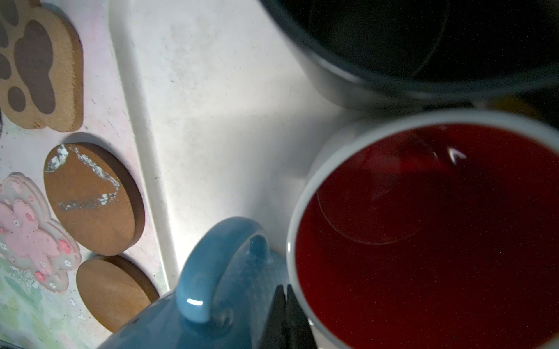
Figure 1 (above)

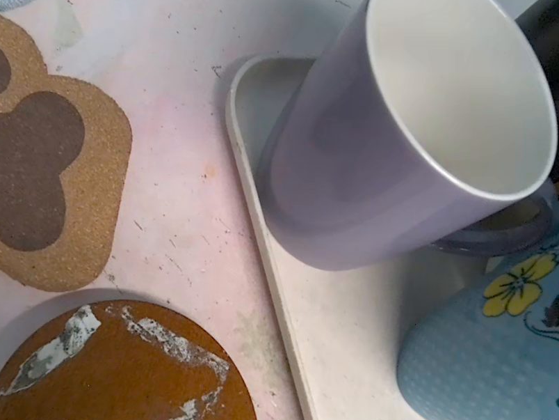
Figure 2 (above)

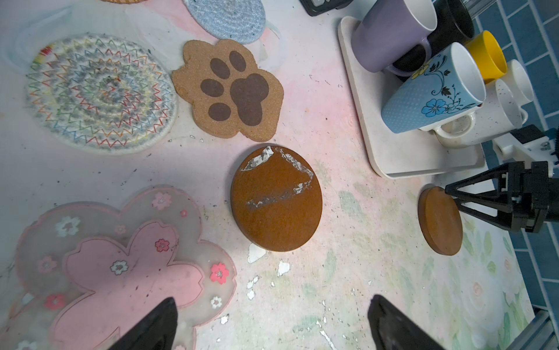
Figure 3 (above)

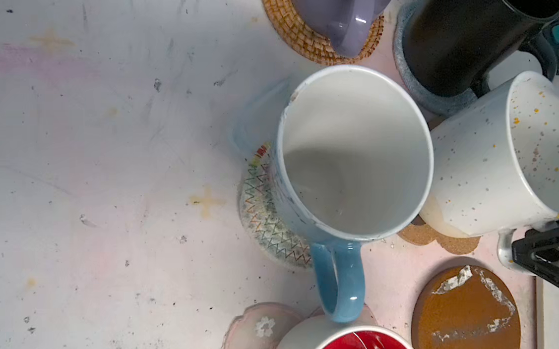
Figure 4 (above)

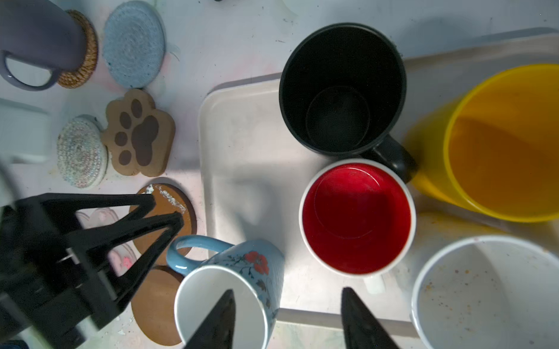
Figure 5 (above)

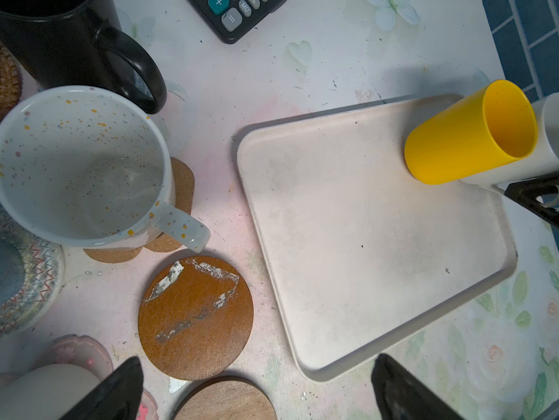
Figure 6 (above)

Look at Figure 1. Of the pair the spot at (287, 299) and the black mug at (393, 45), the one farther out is the black mug at (393, 45).
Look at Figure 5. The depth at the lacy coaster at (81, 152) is 13.2 inches.
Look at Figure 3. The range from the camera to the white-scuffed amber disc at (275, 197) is 8.4 inches.
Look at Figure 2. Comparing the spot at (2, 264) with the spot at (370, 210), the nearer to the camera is the spot at (2, 264).
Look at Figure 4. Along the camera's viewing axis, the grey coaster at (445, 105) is 12.1 inches out.
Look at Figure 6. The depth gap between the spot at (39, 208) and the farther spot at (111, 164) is 2.9 inches.
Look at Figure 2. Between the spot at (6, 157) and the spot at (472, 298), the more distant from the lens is the spot at (472, 298).
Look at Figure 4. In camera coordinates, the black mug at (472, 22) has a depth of 9.3 inches.
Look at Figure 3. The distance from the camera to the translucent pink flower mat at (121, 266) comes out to 6.1 inches.
